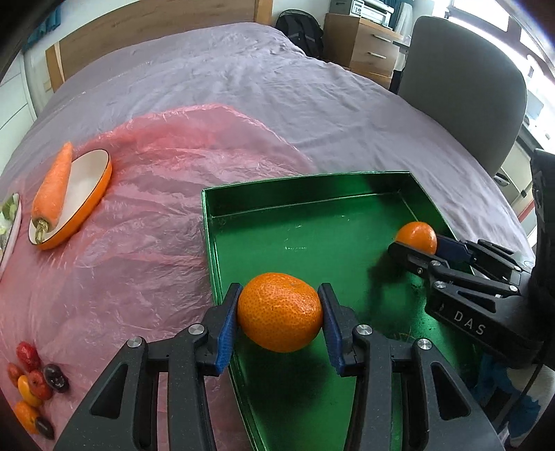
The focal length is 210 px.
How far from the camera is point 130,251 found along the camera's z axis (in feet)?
0.48

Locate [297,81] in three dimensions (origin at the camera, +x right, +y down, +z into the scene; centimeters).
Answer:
(4.5, -37.2, 41.9)

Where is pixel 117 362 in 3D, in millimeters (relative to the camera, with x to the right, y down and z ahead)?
(-56, 45, 48)

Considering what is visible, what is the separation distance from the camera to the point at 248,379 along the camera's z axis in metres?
0.11

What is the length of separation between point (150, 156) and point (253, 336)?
23.4cm

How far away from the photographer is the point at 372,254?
6.92 inches

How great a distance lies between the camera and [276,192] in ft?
0.59

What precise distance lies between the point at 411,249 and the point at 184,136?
26.2 cm

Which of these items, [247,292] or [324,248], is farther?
[324,248]

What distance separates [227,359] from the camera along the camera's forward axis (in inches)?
2.81

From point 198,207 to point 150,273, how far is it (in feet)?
0.24

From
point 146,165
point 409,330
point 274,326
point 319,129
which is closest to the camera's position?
point 274,326

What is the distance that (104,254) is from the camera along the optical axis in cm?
13.9

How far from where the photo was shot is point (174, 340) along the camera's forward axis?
0.212 feet

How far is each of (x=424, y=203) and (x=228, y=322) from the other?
22.1cm

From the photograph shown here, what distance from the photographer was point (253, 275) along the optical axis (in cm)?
15.4

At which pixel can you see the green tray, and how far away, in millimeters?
(312, 187), 186 millimeters

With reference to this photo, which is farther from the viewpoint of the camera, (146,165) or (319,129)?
(319,129)
